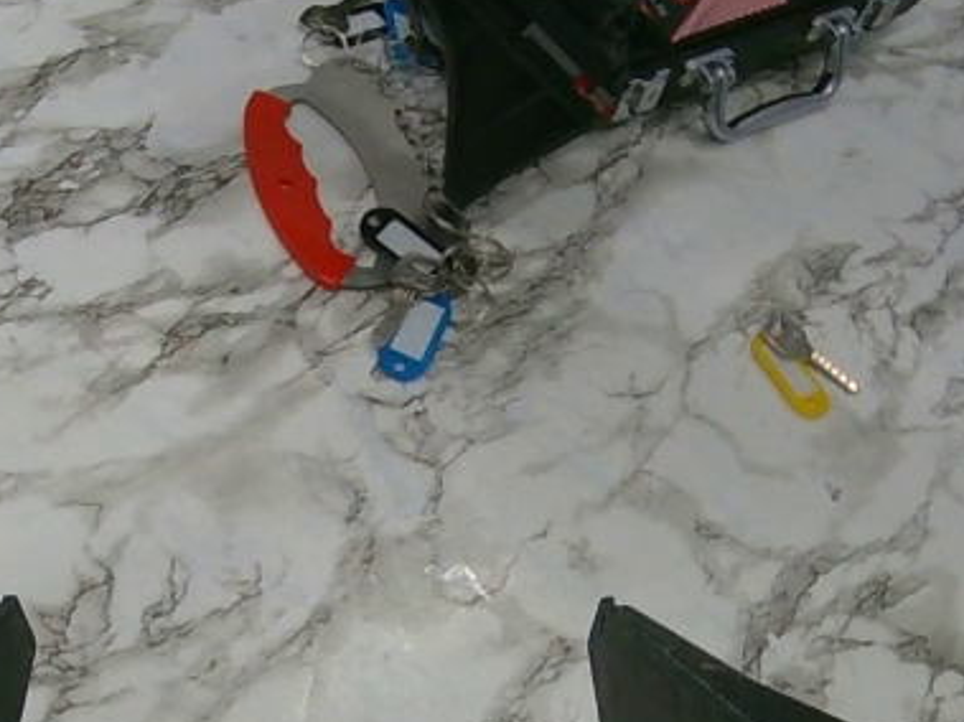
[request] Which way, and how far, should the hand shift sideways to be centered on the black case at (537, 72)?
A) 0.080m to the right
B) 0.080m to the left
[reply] A) 0.080m to the right
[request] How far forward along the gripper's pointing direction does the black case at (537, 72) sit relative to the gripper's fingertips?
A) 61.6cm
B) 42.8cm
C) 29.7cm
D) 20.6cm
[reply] C) 29.7cm
